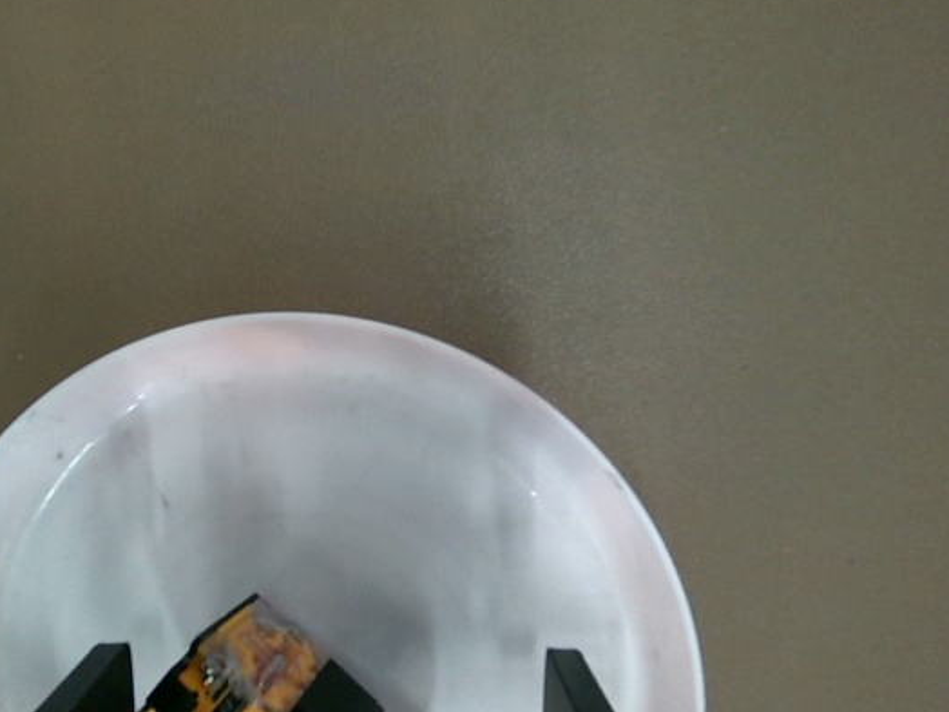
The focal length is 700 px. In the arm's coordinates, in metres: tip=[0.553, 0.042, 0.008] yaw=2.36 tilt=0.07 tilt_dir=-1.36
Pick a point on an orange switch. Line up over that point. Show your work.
Orange switch: at (259, 709)
Where the gripper would land: (345, 665)
Error right in the picture ≈ -0.015 m
Error up in the picture ≈ 0.001 m
Picture right, in the arm's axes = (cos(yaw), sin(yaw)) = (cos(2.36), sin(2.36)) = (-0.710, 0.704)
Picture up, in the arm's axes = (-sin(yaw), cos(yaw)) = (-0.704, -0.710)
Move = error right × picture right + error up × picture up = -0.015 × (-0.710, 0.704) + 0.001 × (-0.704, -0.710) = (0.010, -0.011) m
New position = tip + move = (0.553, 0.042) + (0.010, -0.011) = (0.563, 0.031) m
Length of the move = √(0.010² + (-0.011)²) = 0.015 m
Lined up to begin with (within 0.02 m)? 0.015 < 0.02, so yes
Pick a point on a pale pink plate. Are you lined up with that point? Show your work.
Pale pink plate: at (350, 446)
Where the gripper would land: (345, 665)
Error right in the picture ≈ 0.001 m
Error up in the picture ≈ 0.050 m
Picture right, in the arm's axes = (cos(yaw), sin(yaw)) = (cos(2.36), sin(2.36)) = (-0.710, 0.704)
Picture up, in the arm's axes = (-sin(yaw), cos(yaw)) = (-0.704, -0.710)
Move = error right × picture right + error up × picture up = 0.001 × (-0.710, 0.704) + 0.050 × (-0.704, -0.710) = (-0.036, -0.035) m
New position = tip + move = (0.553, 0.042) + (-0.036, -0.035) = (0.517, 0.007) m
Length of the move = √((-0.036)² + (-0.035)²) = 0.050 m
Lined up (within 0.02 m)? 0.050 ≥ 0.02, so no
